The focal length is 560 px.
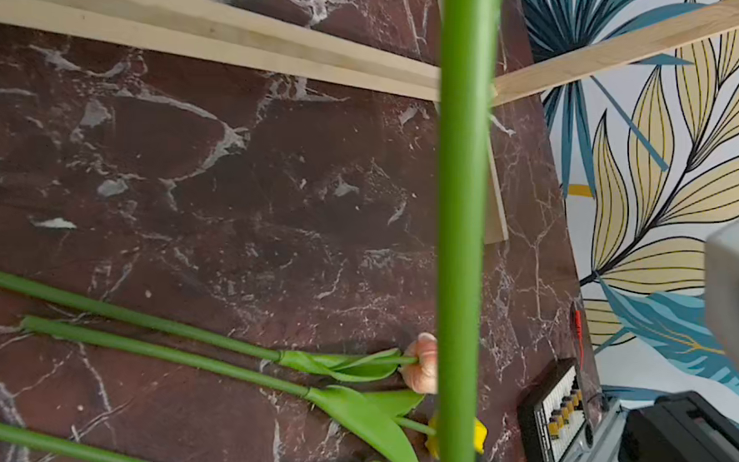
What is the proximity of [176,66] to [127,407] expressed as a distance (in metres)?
0.157

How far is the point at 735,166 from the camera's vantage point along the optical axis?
655 millimetres

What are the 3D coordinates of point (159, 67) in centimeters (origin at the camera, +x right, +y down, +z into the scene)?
(-10.5, -8.0, 30.1)

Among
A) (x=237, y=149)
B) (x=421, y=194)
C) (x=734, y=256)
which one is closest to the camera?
(x=734, y=256)

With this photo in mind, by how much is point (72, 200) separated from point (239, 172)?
9.0 centimetres

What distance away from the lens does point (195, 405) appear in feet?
0.958

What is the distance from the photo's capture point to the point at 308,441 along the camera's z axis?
13.46 inches

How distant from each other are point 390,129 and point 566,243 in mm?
386

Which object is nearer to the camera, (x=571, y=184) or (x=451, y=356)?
(x=451, y=356)

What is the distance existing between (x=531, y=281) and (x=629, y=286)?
0.231 m

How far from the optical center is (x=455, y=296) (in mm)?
66

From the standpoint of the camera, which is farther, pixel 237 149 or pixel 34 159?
pixel 237 149

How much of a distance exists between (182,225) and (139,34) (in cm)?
8.8

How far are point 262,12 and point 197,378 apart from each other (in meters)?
0.208

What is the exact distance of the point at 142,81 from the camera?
29.3 cm

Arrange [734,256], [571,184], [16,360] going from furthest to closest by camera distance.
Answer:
[571,184]
[16,360]
[734,256]

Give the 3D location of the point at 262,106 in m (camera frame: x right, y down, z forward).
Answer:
(-0.063, -0.073, 0.351)

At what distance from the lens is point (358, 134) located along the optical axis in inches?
16.49

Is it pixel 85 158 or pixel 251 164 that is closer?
pixel 85 158

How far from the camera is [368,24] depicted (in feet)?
1.488

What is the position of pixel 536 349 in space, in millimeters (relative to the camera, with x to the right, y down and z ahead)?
(184, 119, 604)

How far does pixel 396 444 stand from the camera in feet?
1.237

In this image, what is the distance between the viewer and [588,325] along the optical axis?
808 mm
